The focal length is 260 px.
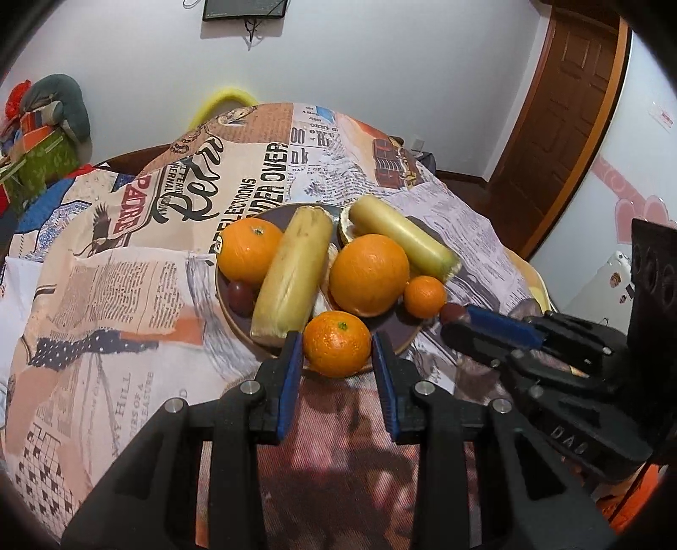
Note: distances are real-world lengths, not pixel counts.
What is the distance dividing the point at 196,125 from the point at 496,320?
1492 mm

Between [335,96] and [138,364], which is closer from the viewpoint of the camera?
[138,364]

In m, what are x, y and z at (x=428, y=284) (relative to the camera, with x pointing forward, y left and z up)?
(0.200, -0.071, -0.009)

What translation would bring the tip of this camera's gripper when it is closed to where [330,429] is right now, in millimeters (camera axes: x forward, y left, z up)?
(19, 5, -68)

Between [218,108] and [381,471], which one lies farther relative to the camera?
[218,108]

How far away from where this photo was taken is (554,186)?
1.345 m

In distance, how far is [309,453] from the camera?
0.440 feet

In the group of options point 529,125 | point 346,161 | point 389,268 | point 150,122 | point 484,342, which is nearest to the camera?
point 484,342

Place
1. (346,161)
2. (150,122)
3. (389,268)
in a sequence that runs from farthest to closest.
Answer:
1. (150,122)
2. (346,161)
3. (389,268)

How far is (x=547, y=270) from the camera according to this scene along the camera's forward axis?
3.448 feet

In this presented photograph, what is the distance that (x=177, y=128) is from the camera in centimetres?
104.4

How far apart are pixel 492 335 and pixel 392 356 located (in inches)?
2.58

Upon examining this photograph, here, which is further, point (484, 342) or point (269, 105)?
point (269, 105)

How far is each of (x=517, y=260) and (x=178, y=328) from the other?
1.577ft

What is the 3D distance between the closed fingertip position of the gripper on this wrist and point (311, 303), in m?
0.049

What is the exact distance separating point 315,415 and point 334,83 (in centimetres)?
152.7

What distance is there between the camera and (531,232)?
162.6 cm

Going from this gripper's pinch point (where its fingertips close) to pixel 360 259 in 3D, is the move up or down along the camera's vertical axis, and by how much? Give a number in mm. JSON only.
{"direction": "up", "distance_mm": 44}

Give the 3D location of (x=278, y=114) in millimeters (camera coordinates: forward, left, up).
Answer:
(501, 137, 359)

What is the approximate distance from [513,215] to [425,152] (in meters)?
0.980

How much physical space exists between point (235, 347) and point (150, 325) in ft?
0.251

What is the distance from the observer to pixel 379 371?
0.311 ft

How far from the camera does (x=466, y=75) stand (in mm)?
1242

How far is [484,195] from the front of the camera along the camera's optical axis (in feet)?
6.490

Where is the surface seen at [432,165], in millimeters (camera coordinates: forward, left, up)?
(1457, -581, 671)

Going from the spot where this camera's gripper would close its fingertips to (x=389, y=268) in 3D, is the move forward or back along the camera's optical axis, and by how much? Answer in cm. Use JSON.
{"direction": "forward", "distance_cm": 5.4}

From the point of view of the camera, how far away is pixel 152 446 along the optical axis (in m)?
0.044
